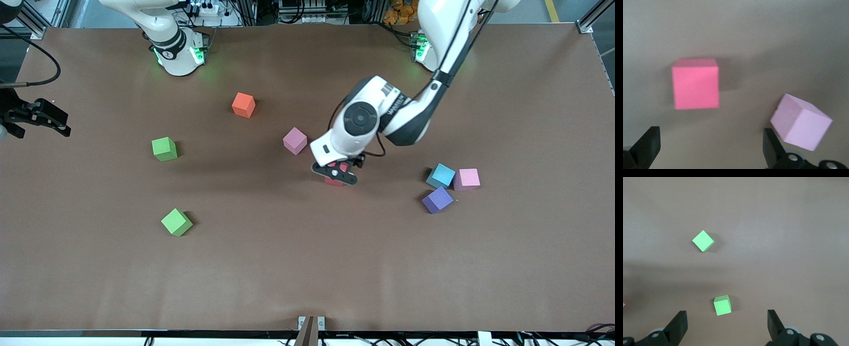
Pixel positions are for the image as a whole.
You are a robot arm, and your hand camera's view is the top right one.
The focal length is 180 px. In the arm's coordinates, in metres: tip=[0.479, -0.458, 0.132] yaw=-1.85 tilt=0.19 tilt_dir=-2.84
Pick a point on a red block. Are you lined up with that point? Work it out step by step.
Red block: at (695, 83)
Where the gripper would land: (709, 102)
Offset right in the picture ≈ -0.016 m
Offset up in the picture ≈ 0.028 m
Picture right, in the arm's axes = (cos(yaw), sin(yaw)) = (cos(-1.85), sin(-1.85)) = (-0.276, -0.961)
Picture up, in the arm's axes = (-sin(yaw), cos(yaw)) = (0.961, -0.276)
Move = offset right × picture right + offset up × picture up = -0.016 × (-0.276, -0.961) + 0.028 × (0.961, -0.276) = (0.031, 0.008) m
Target = tip + move = (0.479, -0.458) + (0.031, 0.008) = (0.510, -0.450) m
Length of the move = √(0.031² + 0.008²) = 0.032 m
Lined up (within 0.02 m)? 0.032 ≥ 0.02, so no
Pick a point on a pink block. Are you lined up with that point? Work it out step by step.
Pink block: at (800, 122)
Where the gripper would land: (709, 102)
Offset right in the picture ≈ 0.136 m
Offset up in the picture ≈ -0.042 m
Picture right, in the arm's axes = (cos(yaw), sin(yaw)) = (cos(-1.85), sin(-1.85)) = (-0.276, -0.961)
Picture up, in the arm's axes = (-sin(yaw), cos(yaw)) = (0.961, -0.276)
Move = offset right × picture right + offset up × picture up = 0.136 × (-0.276, -0.961) + (-0.042) × (0.961, -0.276) = (-0.078, -0.119) m
Target = tip + move = (0.479, -0.458) + (-0.078, -0.119) = (0.401, -0.577) m
Length of the move = √((-0.078)² + (-0.119)²) = 0.142 m
Lined up (within 0.02 m)? 0.142 ≥ 0.02, so no
